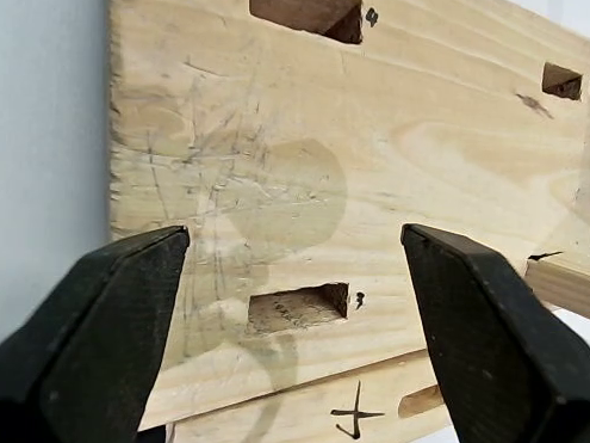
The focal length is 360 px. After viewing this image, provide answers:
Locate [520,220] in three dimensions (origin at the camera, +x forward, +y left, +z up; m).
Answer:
(0.169, -0.103, 0.001)

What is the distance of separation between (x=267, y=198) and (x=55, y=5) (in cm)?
8.4

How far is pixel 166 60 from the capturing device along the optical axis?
0.10m

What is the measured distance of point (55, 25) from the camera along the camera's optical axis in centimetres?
10.5

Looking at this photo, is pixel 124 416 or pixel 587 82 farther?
pixel 587 82

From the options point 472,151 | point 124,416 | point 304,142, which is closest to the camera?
point 124,416

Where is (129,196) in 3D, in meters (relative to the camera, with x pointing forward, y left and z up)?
(0.104, 0.048, 0.007)

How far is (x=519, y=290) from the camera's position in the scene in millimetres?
64

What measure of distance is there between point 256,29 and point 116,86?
0.135 feet

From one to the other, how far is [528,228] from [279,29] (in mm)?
145

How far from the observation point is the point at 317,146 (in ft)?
0.38

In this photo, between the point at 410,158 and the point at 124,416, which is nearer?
the point at 124,416

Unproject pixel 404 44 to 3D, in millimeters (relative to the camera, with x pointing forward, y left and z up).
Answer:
(125, -38, 61)

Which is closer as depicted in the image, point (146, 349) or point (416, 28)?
point (146, 349)

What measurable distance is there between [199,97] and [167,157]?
20 millimetres

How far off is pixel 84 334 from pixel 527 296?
0.07m

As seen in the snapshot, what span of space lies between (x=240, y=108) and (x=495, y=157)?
114 mm

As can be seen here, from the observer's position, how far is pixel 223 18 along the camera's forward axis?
0.10m

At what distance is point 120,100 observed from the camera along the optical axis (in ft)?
0.32

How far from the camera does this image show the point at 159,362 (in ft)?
0.29

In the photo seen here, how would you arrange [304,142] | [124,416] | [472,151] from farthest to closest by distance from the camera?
1. [472,151]
2. [304,142]
3. [124,416]

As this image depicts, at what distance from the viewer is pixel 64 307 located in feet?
0.20

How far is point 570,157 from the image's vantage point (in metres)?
0.18
